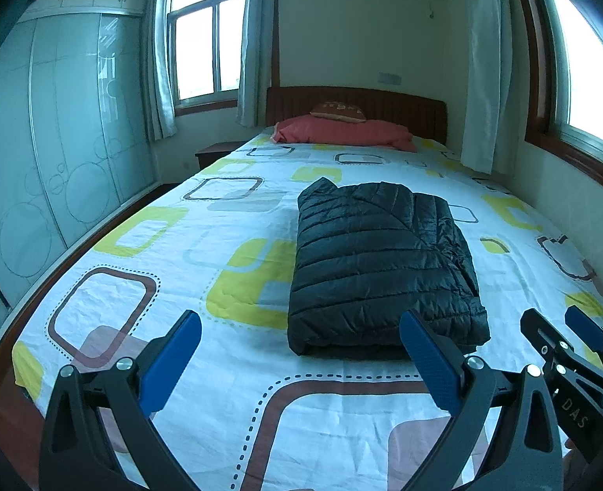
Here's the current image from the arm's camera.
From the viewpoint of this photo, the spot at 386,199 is 397 millimeters away.
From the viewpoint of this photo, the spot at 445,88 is 1390 millimeters away.
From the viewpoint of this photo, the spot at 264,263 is 428 millimeters away.
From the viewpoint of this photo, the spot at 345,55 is 1423 millimeters away.
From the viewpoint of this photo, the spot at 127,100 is 1476 millimeters away.
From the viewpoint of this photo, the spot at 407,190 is 415 millimeters away.
